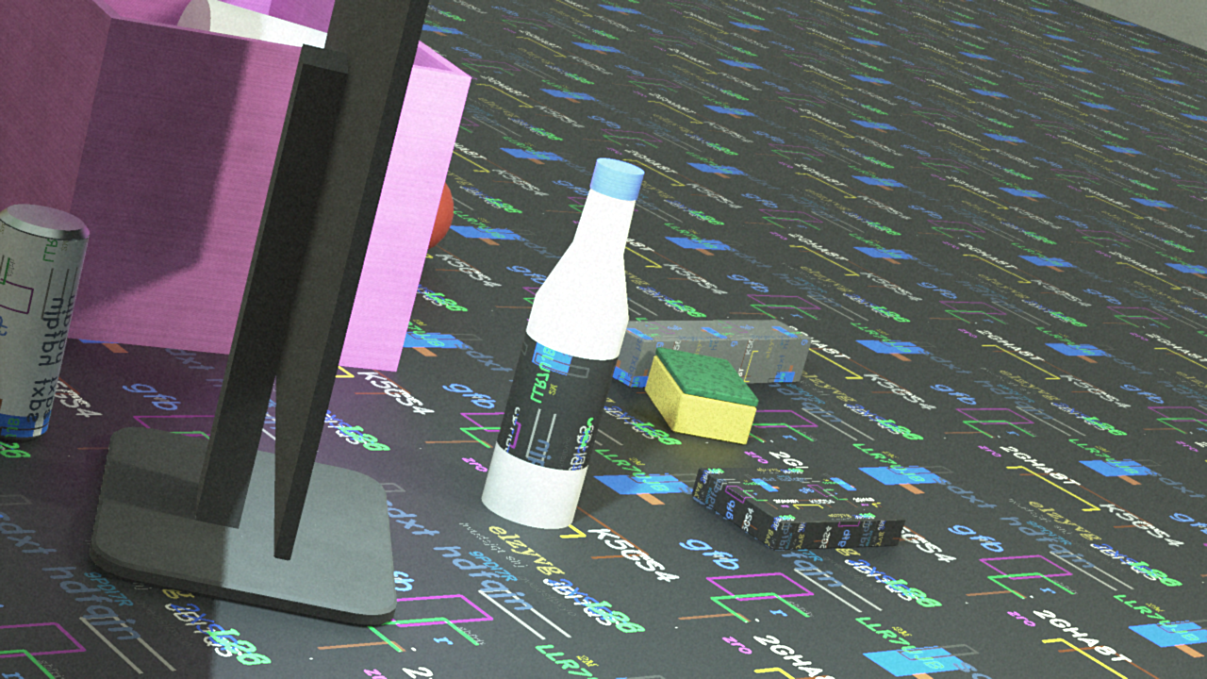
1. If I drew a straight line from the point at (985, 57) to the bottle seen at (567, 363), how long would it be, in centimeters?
approx 281 centimetres
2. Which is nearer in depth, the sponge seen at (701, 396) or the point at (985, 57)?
The sponge seen at (701, 396) is closer.
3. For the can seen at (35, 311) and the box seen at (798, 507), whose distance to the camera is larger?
That's the box.
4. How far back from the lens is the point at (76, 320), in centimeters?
Around 176 centimetres.
